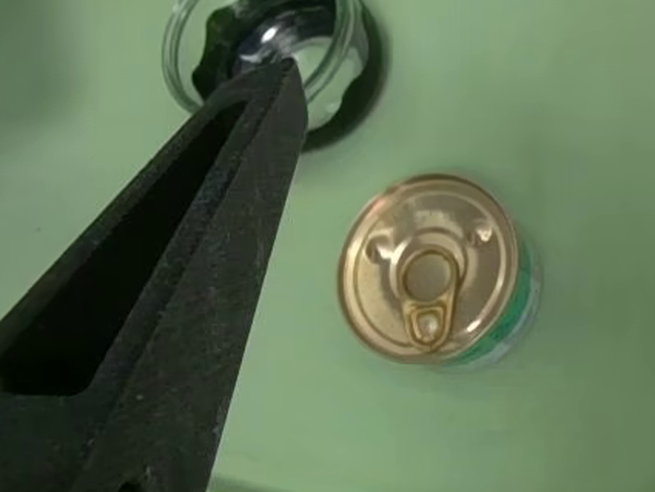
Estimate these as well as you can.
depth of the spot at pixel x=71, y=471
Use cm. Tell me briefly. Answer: Relative to the camera, the spot at pixel x=71, y=471 sits at a depth of 7 cm.
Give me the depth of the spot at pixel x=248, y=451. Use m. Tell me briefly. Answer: The spot at pixel x=248, y=451 appears at a camera distance of 0.40 m.
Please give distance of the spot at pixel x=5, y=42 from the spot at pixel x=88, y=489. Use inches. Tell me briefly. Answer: The spot at pixel x=5, y=42 and the spot at pixel x=88, y=489 are 19 in apart.
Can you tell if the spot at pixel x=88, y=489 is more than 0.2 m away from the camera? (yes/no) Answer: No.
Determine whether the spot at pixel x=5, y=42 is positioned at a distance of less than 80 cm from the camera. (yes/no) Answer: Yes.
